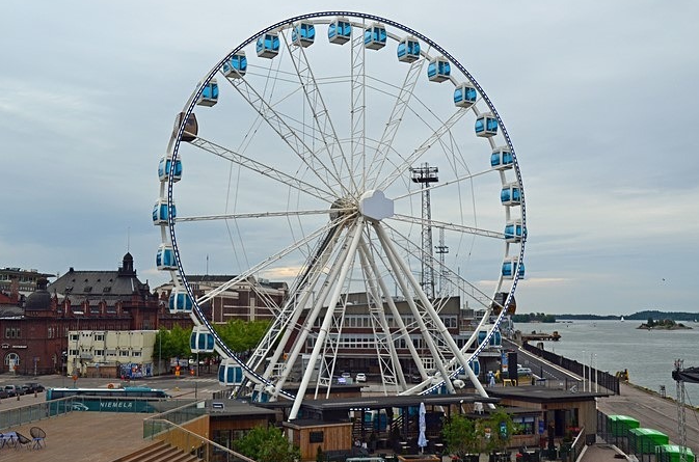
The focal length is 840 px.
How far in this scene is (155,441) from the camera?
26312 mm

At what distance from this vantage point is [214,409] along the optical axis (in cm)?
3727

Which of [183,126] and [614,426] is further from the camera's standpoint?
[614,426]

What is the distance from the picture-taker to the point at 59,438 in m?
27.9

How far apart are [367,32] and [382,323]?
602 inches

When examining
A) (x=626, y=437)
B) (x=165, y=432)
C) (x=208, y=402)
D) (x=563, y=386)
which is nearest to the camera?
(x=165, y=432)

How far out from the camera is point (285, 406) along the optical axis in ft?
136

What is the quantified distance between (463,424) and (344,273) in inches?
384

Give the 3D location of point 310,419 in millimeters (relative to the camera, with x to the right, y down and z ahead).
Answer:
(-1894, 9058, 40272)

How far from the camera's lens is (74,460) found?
23.5 meters

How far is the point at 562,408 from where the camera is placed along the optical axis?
153 ft

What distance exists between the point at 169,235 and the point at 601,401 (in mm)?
46057

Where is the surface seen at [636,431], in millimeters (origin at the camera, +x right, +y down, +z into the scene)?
(14849, 10388, 43921)

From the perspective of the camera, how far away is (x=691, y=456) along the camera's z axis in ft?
120

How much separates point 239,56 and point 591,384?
50.8m

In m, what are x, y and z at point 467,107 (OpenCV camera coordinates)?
(6.57, -6.87, 46.82)

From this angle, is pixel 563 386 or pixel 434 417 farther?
pixel 563 386

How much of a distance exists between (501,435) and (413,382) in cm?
4008

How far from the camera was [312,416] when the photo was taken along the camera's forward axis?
1610 inches

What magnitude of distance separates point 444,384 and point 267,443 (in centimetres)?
1910

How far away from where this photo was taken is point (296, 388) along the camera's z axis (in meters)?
47.2

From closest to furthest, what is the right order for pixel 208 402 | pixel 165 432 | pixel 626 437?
pixel 165 432 < pixel 208 402 < pixel 626 437

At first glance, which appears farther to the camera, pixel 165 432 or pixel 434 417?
pixel 434 417
